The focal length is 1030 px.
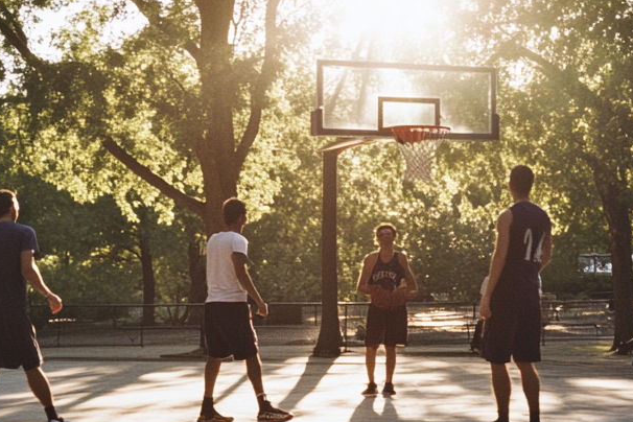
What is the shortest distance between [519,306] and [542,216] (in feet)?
2.51

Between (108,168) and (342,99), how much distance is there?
1065 cm

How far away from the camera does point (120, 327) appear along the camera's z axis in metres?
29.4

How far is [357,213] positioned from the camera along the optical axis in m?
39.0

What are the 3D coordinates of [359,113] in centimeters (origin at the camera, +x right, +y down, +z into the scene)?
(76, -171, 1814)

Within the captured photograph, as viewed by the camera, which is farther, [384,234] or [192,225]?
[192,225]

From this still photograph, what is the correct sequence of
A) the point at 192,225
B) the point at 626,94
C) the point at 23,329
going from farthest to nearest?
the point at 192,225 → the point at 626,94 → the point at 23,329

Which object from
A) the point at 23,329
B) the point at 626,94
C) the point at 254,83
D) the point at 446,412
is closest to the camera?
the point at 23,329

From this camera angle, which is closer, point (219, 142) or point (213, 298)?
point (213, 298)

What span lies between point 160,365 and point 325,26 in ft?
29.1

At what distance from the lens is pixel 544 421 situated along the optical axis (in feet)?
31.9

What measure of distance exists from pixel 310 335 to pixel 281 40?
8.69 meters

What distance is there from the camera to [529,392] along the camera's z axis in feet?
26.9

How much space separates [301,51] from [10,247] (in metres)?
15.9

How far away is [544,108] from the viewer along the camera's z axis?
21.9 meters

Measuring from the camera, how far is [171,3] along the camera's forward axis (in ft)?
81.1

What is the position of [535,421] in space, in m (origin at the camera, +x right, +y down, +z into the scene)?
(1.77, 1.70, 8.23)

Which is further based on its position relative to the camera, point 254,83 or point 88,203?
point 88,203

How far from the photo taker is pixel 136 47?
24.1 metres

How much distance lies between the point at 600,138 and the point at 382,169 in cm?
876

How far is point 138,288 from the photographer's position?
5096 centimetres

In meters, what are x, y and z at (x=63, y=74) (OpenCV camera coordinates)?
(-5.66, -3.04, 23.41)

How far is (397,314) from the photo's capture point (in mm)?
12251
